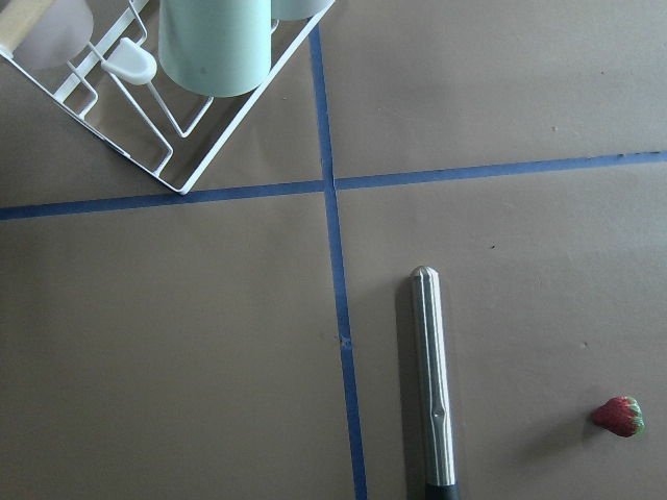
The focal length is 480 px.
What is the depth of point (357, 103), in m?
0.421
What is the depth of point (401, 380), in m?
0.403
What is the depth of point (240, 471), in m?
0.389
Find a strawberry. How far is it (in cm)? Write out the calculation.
Pixel: (619, 416)
Opposite edges: (597, 425), (641, 410)
Size in pixels = sqrt((641 - 597)^2 + (425 - 410)^2) = 46 px
Physical size: about 3.6 cm
Depth = focal length * physical size / size in pixels = 480 * 3.6 / 46 = 37.6 cm
